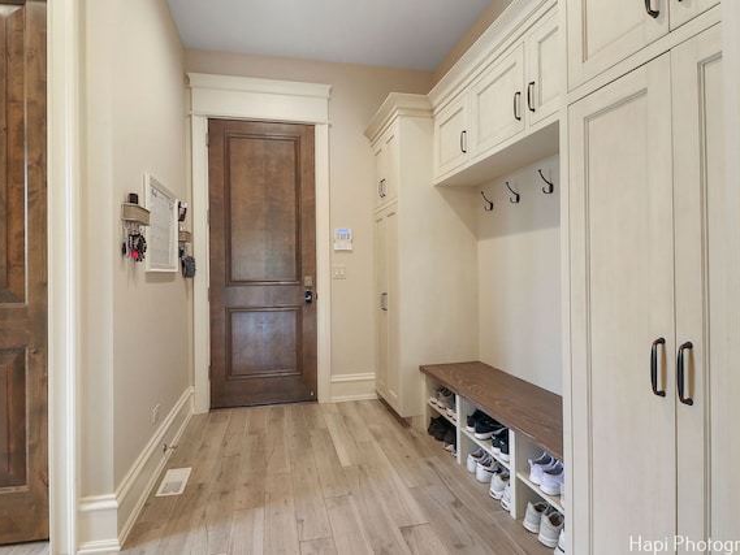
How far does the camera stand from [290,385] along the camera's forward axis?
3406 millimetres

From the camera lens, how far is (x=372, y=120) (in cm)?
327

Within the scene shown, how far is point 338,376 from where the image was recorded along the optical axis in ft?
11.4

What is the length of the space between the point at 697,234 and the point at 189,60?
3.67 m

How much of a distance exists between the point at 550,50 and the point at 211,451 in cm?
285

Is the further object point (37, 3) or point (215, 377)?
point (215, 377)

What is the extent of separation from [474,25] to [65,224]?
9.85 ft

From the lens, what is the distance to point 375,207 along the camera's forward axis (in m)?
3.48

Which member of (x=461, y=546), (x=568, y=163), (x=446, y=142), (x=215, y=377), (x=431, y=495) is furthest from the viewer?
(x=215, y=377)

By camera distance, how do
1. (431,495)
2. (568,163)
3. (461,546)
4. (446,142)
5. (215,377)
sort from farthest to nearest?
(215,377) → (446,142) → (431,495) → (461,546) → (568,163)

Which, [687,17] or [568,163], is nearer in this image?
[687,17]

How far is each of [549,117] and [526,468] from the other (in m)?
1.55

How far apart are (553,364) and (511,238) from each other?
0.81 meters

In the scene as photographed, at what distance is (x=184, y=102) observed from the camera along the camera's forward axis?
3.18 metres

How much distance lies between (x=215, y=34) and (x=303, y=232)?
166 cm

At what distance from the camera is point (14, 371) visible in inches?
63.1

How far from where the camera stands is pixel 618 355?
3.61 feet

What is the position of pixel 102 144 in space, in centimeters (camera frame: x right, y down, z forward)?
(-114, -56, 166)

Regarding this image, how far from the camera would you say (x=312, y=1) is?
2.68 meters

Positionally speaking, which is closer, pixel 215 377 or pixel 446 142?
pixel 446 142

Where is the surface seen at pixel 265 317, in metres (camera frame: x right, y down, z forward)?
(-0.89, 0.34, 3.36)

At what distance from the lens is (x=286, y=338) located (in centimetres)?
341

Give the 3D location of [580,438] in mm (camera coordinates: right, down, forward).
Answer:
(650, 499, 1227)
